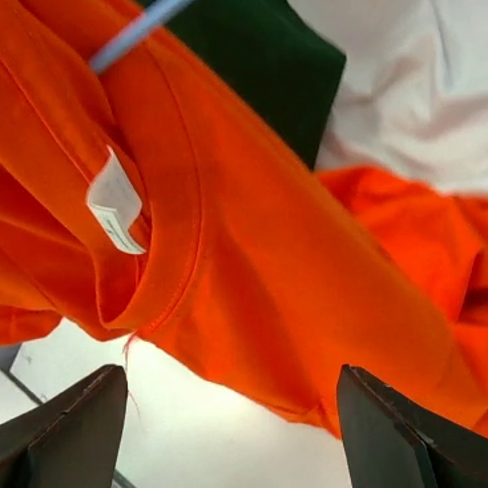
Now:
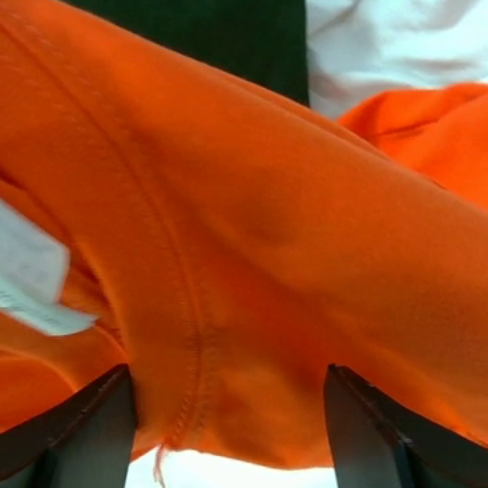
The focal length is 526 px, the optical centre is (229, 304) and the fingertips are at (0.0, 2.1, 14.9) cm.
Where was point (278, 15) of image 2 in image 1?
[317, 84]
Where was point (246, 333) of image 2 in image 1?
[218, 290]
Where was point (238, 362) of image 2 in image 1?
[205, 303]
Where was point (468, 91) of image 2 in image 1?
[421, 189]
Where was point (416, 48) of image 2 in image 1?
[403, 145]
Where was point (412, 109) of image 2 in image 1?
[384, 186]
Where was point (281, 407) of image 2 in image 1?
[219, 340]
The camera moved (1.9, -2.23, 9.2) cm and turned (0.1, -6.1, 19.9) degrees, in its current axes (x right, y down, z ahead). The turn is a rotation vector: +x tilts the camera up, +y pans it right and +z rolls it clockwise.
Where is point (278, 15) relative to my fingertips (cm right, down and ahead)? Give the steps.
In image 1: (317, 84)
Lens distortion: small
Without the rotation = (317, 84) rotated by (-0.1, 6.1, -19.9) degrees = (292, 55)
Disparity in y = 55 - 15 = 40 px
Pixels from centre = 55 - 304 = -249 px
Depth = (focal length · move down - pixels from centre · move ahead) / disparity = (526 · (-2.23) - (-249) · 9.2) / 40 = (-1172.98 - (-2290.8)) / 40 = 1117.82 / 40 = 27.9 cm
Right of the camera ≈ 2.7 cm
Down from the camera ≈ -15.5 cm
Offset = (right, down, depth) - fingertips = (2.7, -15.5, 27.9) - (0.0, 2.1, 14.9) = (2.7, -17.6, 13.0) cm
Is that point where the fingertips would close? no
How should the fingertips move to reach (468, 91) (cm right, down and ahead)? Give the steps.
In image 1: (421, 189)
Lens distortion: small
Without the rotation = (421, 189) rotated by (-0.1, 6.1, -19.9) degrees = (432, 114)
Disparity in x = 432 - 468 = -36 px
Pixels from centre = 432 - 229 = 203 px
Depth = (focal length · move right - pixels from centre · move ahead) / disparity = (526 · 1.9 - 203 · 9.2) / (-36) = (999.4 - 1867.6) / (-36) = -868.2 / (-36) = 24.1 cm
Right of the camera ≈ 11.2 cm
Down from the camera ≈ -10.0 cm
Offset = (right, down, depth) - fingertips = (11.2, -10.0, 24.1) - (0.0, 2.1, 14.9) = (11.2, -12.1, 9.2) cm
Is that point where the fingertips would close? no
